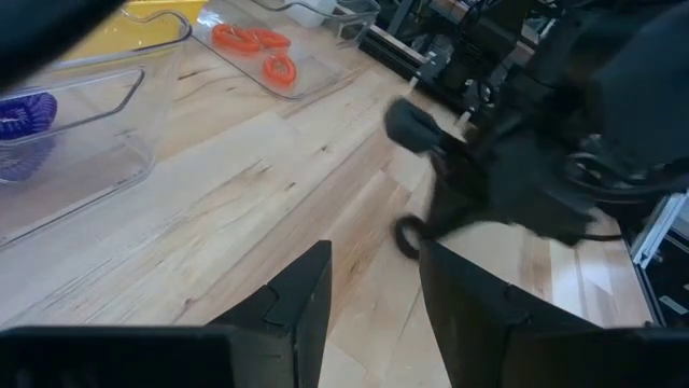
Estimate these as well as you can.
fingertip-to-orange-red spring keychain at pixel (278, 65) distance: 40 cm
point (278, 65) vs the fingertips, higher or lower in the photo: higher
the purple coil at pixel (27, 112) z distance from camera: 22 cm
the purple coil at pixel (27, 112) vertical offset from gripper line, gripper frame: up by 3 cm
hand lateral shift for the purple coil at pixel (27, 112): left by 21 cm
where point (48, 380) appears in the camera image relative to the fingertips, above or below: below
